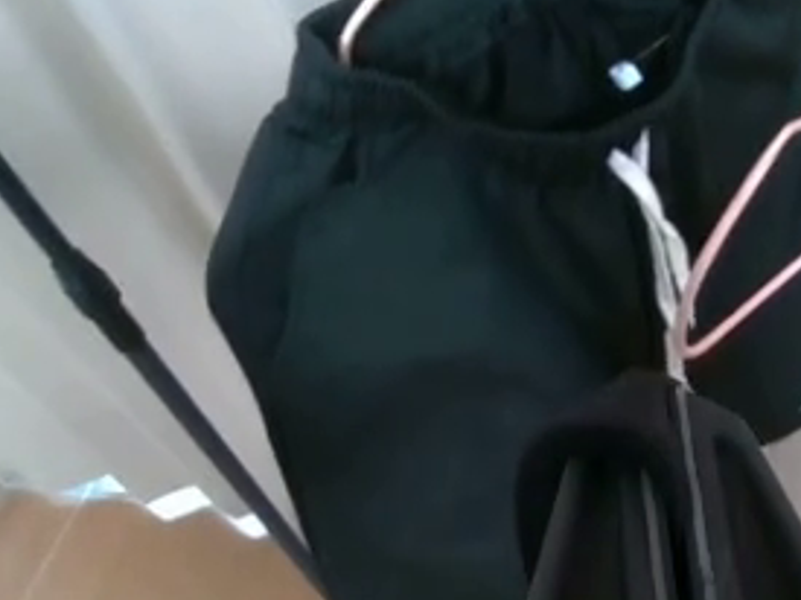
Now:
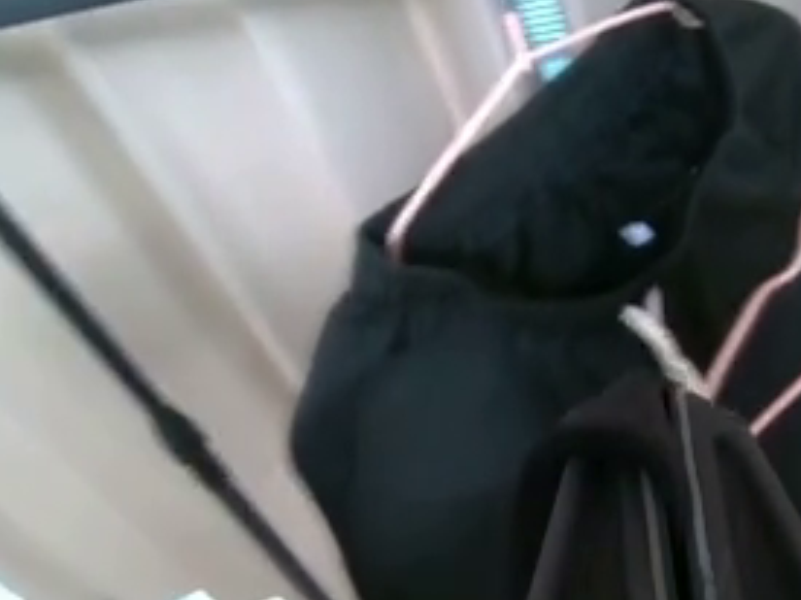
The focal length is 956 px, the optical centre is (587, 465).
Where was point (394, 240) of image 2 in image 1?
[346, 42]
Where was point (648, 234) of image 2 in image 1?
[638, 77]
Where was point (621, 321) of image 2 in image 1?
[608, 168]
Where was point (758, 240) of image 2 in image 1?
[762, 98]
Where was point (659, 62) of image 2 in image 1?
out of view
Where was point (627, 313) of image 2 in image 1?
[615, 159]
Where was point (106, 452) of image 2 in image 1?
[9, 309]
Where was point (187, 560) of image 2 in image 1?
[97, 443]
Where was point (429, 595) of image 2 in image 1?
[366, 472]
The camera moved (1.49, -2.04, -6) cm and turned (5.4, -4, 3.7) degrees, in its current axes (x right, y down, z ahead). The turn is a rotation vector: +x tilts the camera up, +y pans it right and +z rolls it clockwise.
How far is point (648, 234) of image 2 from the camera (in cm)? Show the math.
Match in image 1: (638, 77)
Lens distortion: small
Corrected for the turn = (638, 77) rotated by (-5.4, 4, -3.7) degrees = (681, 172)
Disparity in y = 172 - 234 = -62 px
Pixels from centre = 172 - 465 = -293 px
Depth = (focal length * move down - pixels from centre * move ahead) / disparity = (956 * (-2.04) - (-293) * (-6)) / (-62) = (-1950.24 - 1758) / (-62) = -3708.24 / (-62) = 59.8 cm
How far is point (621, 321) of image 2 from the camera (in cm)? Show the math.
Match in image 1: (608, 168)
Lens distortion: small
Corrected for the turn = (608, 168) rotated by (-5.4, 4, -3.7) degrees = (658, 261)
Disparity in y = 261 - 321 = -60 px
Pixels from centre = 261 - 465 = -204 px
Depth = (focal length * move down - pixels from centre * move ahead) / disparity = (956 * (-2.04) - (-204) * (-6)) / (-60) = (-1950.24 - 1224) / (-60) = -3174.24 / (-60) = 52.9 cm
